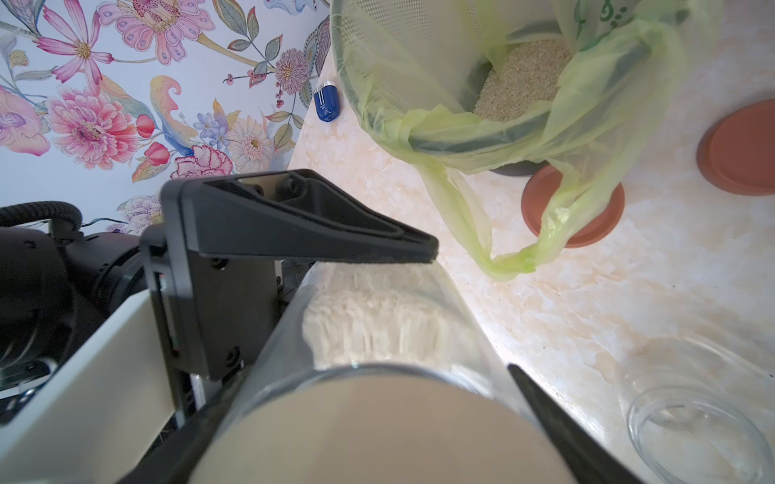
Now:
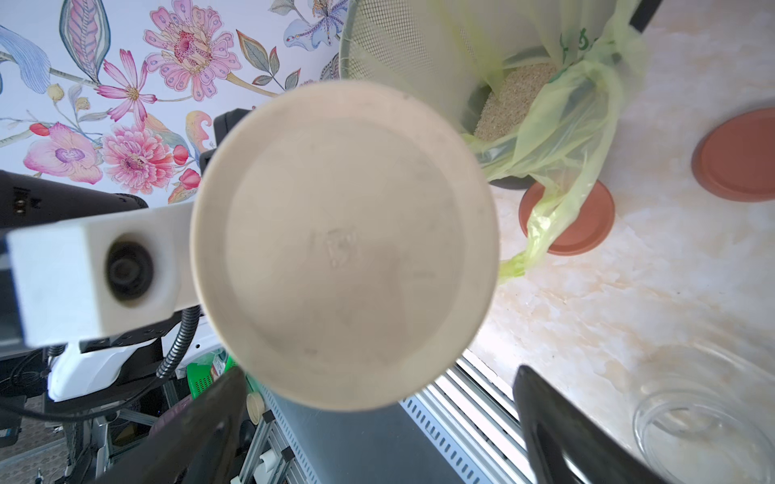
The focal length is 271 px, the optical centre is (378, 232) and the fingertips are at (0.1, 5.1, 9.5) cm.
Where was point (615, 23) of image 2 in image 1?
out of view
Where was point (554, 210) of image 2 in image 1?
[575, 201]
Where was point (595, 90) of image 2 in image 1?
[648, 56]
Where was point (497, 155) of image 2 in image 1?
[521, 134]
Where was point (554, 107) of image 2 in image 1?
[595, 77]
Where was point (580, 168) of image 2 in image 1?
[610, 153]
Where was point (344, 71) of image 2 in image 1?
[336, 30]
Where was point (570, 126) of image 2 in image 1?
[611, 102]
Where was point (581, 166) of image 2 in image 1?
[612, 151]
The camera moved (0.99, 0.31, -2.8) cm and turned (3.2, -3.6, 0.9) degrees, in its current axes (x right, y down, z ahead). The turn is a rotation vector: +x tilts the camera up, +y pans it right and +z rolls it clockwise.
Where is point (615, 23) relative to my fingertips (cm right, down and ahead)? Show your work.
In image 1: out of view, so can't triangulate
Depth by eye: about 13.3 cm
Right of the camera: about 11.7 cm
Down from the camera: about -9.6 cm
Offset = (right, down, depth) - fingertips = (11.7, -9.6, 13.3) - (0.1, 5.1, 9.5) = (11.6, -14.7, 3.8) cm
Would the fingertips close on that exact spot? no
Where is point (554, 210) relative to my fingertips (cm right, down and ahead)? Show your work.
In image 1: (575, 201)
Lens distortion: small
Without the rotation = (575, 201) rotated by (-3.2, 3.6, -0.9) degrees = (601, 212)
Disparity in x = 601 - 554 = 47 px
Pixels from centre = 601 - 378 = 223 px
Depth = (focal length * move right - pixels from centre * move ahead) / disparity = (271 * 0.99 - 223 * (-2.8)) / 47 = (268.29 - (-624.4)) / 47 = 892.69 / 47 = 19.0 cm
Right of the camera: about 12.4 cm
Down from the camera: about -1.4 cm
Offset = (right, down, depth) - fingertips = (12.4, -1.4, 19.0) - (0.1, 5.1, 9.5) = (12.3, -6.5, 9.5) cm
Would the fingertips close on that exact spot? no
